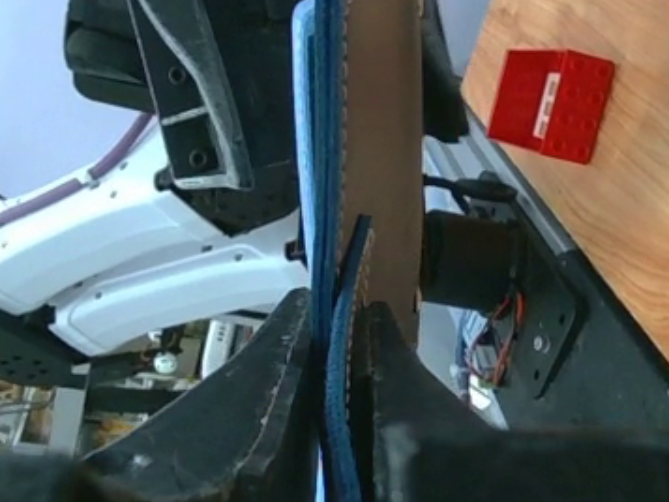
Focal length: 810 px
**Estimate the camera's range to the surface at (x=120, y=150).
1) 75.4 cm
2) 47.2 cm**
2) 47.2 cm

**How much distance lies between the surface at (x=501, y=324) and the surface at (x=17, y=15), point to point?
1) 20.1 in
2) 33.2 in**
1) 20.1 in

